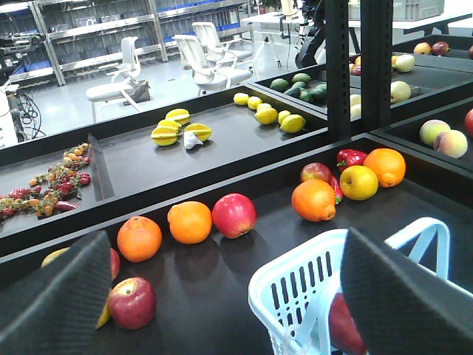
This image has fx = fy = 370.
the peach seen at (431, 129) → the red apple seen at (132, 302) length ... 87.5 centimetres.
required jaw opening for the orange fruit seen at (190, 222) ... 9.2 centimetres.
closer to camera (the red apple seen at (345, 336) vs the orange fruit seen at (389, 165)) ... The red apple.
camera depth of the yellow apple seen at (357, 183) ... 81.0 centimetres.
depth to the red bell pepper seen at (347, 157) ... 91.8 centimetres.
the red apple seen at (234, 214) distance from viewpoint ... 75.3 centimetres.
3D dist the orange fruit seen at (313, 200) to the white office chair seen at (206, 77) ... 240.0 centimetres.
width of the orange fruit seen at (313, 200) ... 9.0 centimetres.
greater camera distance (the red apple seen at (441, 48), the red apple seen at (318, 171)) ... The red apple seen at (441, 48).
